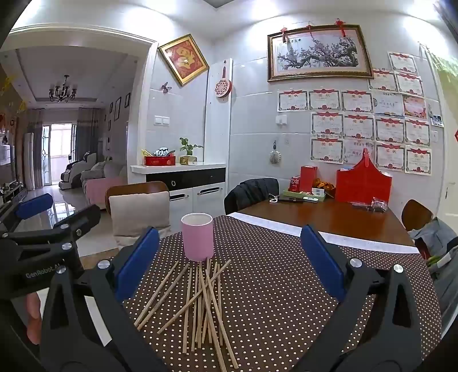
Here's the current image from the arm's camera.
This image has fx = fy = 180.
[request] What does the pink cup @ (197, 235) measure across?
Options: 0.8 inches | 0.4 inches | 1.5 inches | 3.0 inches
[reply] 3.0 inches
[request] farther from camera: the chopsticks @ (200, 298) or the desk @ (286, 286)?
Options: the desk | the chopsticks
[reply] the desk
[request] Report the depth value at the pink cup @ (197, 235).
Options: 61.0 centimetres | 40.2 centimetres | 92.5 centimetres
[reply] 40.2 centimetres
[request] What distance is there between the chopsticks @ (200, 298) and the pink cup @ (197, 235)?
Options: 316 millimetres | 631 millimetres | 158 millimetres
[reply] 158 millimetres
